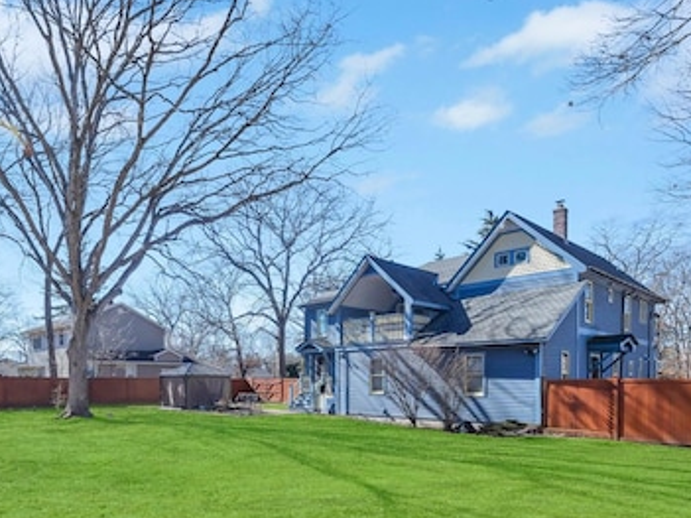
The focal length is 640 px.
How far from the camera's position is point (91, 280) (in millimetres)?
20078

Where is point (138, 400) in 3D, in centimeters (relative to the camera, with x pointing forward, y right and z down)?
(3430, -1158, 795)

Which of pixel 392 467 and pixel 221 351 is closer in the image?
pixel 392 467

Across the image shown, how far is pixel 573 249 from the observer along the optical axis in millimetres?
24931

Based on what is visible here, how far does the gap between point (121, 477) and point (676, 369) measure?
40.6m

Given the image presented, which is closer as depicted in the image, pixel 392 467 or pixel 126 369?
pixel 392 467

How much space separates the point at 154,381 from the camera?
1407 inches

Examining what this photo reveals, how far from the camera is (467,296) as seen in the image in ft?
81.6

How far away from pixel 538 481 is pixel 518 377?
10.7 m

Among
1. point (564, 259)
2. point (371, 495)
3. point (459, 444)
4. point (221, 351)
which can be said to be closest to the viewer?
point (371, 495)

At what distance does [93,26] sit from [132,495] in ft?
51.3

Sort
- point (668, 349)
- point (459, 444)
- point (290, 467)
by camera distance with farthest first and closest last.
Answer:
point (668, 349) → point (459, 444) → point (290, 467)

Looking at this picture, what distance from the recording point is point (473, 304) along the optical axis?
24.0 metres

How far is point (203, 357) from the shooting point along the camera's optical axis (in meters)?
64.4

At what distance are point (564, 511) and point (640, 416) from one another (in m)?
11.3

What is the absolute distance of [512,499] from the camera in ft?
26.7

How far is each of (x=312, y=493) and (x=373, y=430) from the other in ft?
33.8

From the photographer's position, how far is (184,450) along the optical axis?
40.3 feet

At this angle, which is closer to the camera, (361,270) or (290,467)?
(290,467)

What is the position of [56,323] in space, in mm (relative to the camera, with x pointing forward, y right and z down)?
(52063, -24888, 5535)

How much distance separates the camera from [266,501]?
24.8 feet

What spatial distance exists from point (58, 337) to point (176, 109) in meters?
40.0

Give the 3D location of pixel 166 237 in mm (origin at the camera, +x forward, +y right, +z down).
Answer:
(20902, -5980, -717)
